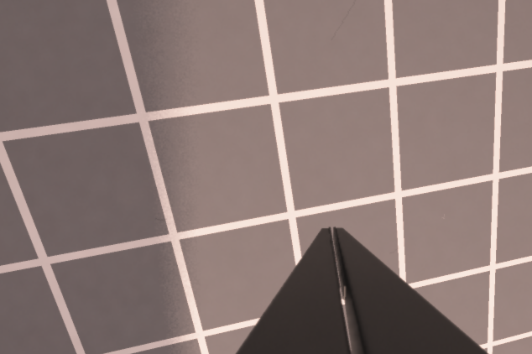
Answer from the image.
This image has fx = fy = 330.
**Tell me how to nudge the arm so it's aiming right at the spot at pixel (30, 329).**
14.2 centimeters left, then 6.7 centimeters down

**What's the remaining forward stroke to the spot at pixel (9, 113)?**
4.0 centimeters

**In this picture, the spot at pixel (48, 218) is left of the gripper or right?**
left

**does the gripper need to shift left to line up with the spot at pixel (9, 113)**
yes

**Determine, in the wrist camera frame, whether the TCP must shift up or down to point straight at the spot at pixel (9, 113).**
up

